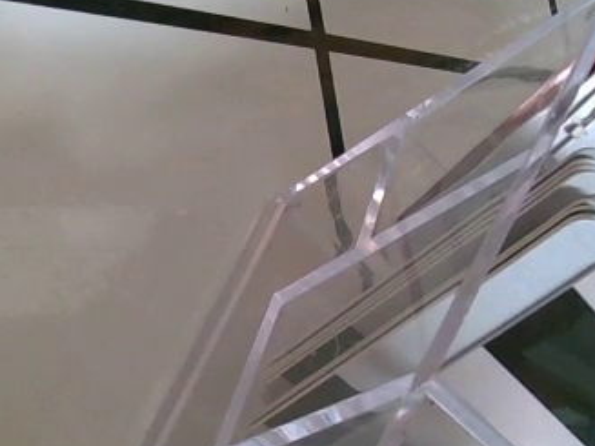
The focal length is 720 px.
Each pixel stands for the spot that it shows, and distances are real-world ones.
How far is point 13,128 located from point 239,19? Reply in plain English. Point 239,19 lies at a distance from point 13,128 of about 5.5 centimetres.
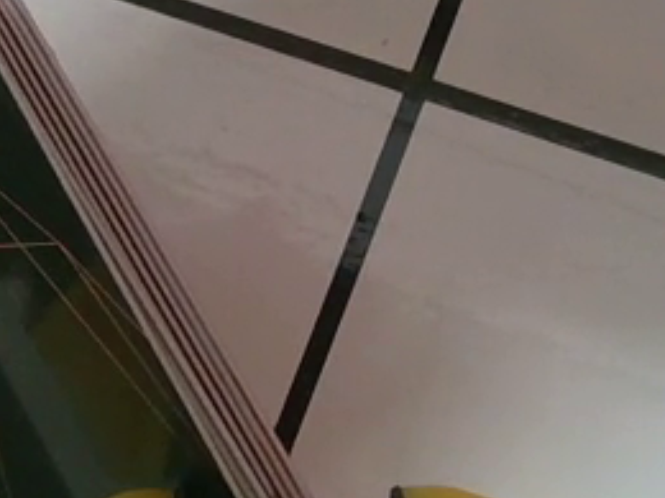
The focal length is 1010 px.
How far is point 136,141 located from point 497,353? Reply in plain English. Point 497,353 lies at a distance from point 136,141 of about 7.4 centimetres.
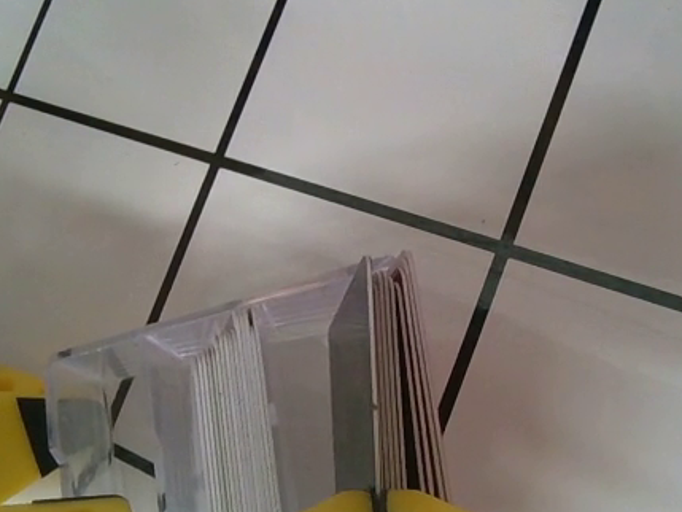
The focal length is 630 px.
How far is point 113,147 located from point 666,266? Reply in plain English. Point 666,266 lies at a distance from point 113,147 of about 18.5 centimetres.
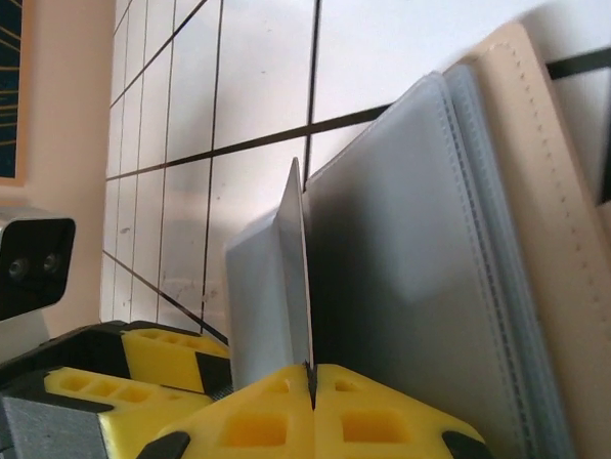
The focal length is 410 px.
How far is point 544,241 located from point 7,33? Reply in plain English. Point 7,33 lies at a distance from point 544,241 of about 72.6 centimetres.
